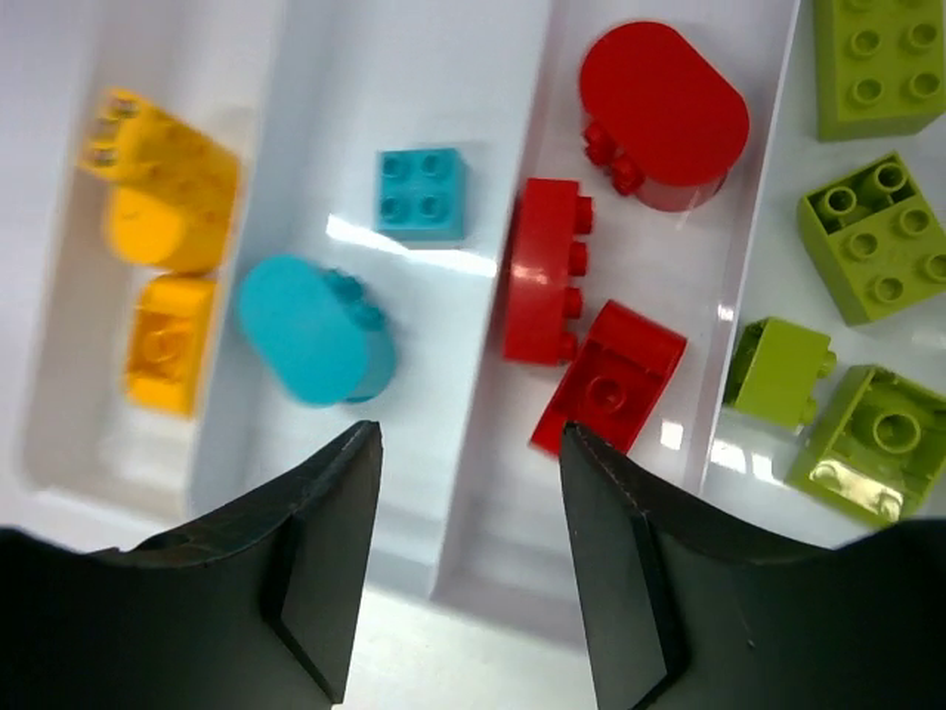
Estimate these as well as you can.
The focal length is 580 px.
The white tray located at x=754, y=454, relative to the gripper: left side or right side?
right
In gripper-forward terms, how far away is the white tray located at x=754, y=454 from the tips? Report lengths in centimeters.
about 2.7 cm
